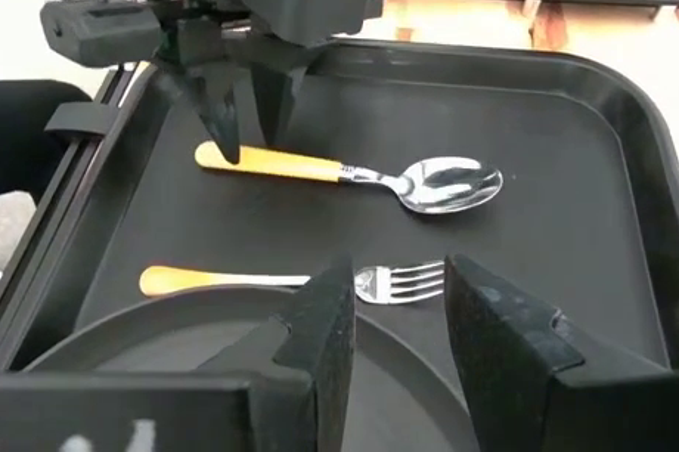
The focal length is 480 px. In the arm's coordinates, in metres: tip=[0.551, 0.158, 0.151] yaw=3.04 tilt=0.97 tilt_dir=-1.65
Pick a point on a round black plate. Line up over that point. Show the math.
Round black plate: at (408, 415)
Going straight down, the gripper lands at: (389, 401)
Gap right in the picture: about 0.009 m
Gap up in the picture: about -0.006 m
Picture right, in the arm's axes = (cos(yaw), sin(yaw)) = (cos(3.04), sin(3.04)) = (-0.995, 0.101)
Picture up, in the arm's axes = (-sin(yaw), cos(yaw)) = (-0.101, -0.995)
Move = gap right * picture right + gap up * picture up = 0.009 * (-0.995, 0.101) + (-0.006) * (-0.101, -0.995) = (-0.008, 0.007) m
Goal = tip + move = (0.551, 0.158) + (-0.008, 0.007) = (0.543, 0.165) m
Length of the move = sqrt((-0.008)^2 + 0.007^2) = 0.011 m
Lined up already (within 0.02 m)? 0.011 < 0.02, so yes
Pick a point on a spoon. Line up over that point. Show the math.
Spoon: at (443, 185)
Going straight down, the gripper lands at: (389, 401)
Gap right in the picture: about 0.037 m
Gap up in the picture: about 0.122 m
Picture right, in the arm's axes = (cos(yaw), sin(yaw)) = (cos(3.04), sin(3.04)) = (-0.995, 0.101)
Picture up, in the arm's axes = (-sin(yaw), cos(yaw)) = (-0.101, -0.995)
Move = gap right * picture right + gap up * picture up = 0.037 * (-0.995, 0.101) + 0.122 * (-0.101, -0.995) = (-0.049, -0.118) m
Goal = tip + move = (0.551, 0.158) + (-0.049, -0.118) = (0.502, 0.040) m
Length of the move = sqrt((-0.049)^2 + (-0.118)^2) = 0.128 m
Lined up already (within 0.02 m)? 0.128 >= 0.02, so no
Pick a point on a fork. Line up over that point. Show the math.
Fork: at (408, 284)
Going straight down, the gripper lands at: (389, 401)
Gap right in the picture: about 0.012 m
Gap up in the picture: about 0.062 m
Picture right, in the arm's axes = (cos(yaw), sin(yaw)) = (cos(3.04), sin(3.04)) = (-0.995, 0.101)
Picture up, in the arm's axes = (-sin(yaw), cos(yaw)) = (-0.101, -0.995)
Move = gap right * picture right + gap up * picture up = 0.012 * (-0.995, 0.101) + 0.062 * (-0.101, -0.995) = (-0.018, -0.060) m
Goal = tip + move = (0.551, 0.158) + (-0.018, -0.060) = (0.533, 0.098) m
Length of the move = sqrt((-0.018)^2 + (-0.060)^2) = 0.063 m
Lined up already (within 0.02 m)? 0.063 >= 0.02, so no
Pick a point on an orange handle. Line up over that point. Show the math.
Orange handle: at (263, 161)
Going straight down, the gripper lands at: (389, 401)
Gap right in the picture: about -0.077 m
Gap up in the picture: about 0.142 m
Picture right, in the arm's axes = (cos(yaw), sin(yaw)) = (cos(3.04), sin(3.04)) = (-0.995, 0.101)
Picture up, in the arm's axes = (-sin(yaw), cos(yaw)) = (-0.101, -0.995)
Move = gap right * picture right + gap up * picture up = -0.077 * (-0.995, 0.101) + 0.142 * (-0.101, -0.995) = (0.062, -0.149) m
Goal = tip + move = (0.551, 0.158) + (0.062, -0.149) = (0.613, 0.009) m
Length of the move = sqrt(0.062^2 + (-0.149)^2) = 0.161 m
Lined up already (within 0.02 m)? 0.161 >= 0.02, so no
